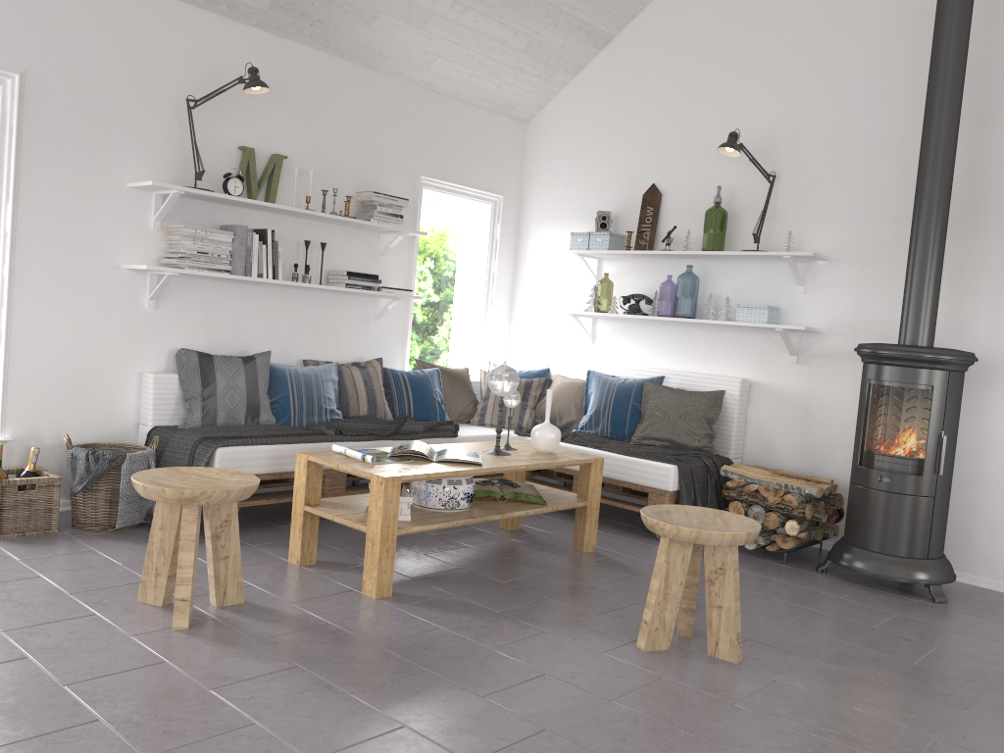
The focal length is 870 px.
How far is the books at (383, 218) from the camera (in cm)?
546.1
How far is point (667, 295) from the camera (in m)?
5.473
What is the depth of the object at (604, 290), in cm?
584.8
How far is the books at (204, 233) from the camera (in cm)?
462.4
